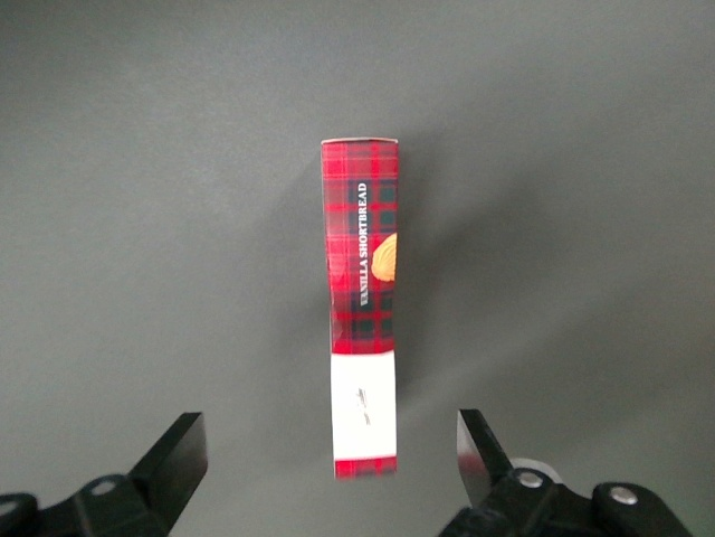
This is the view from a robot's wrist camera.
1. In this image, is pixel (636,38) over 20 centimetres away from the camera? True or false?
true
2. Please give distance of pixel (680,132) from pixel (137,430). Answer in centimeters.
About 50.3 centimetres.
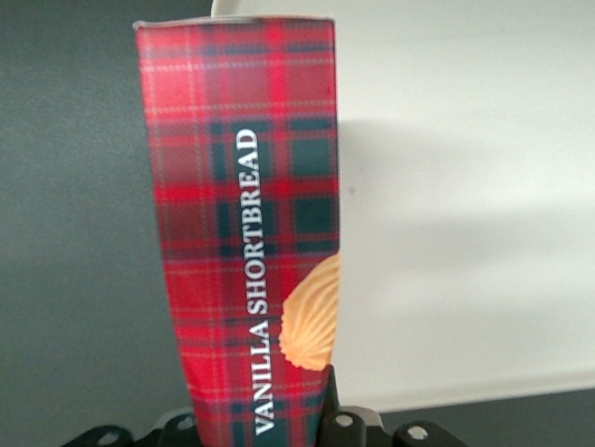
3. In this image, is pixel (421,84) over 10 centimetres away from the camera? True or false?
true
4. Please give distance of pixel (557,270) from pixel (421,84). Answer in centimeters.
About 14.2 centimetres.
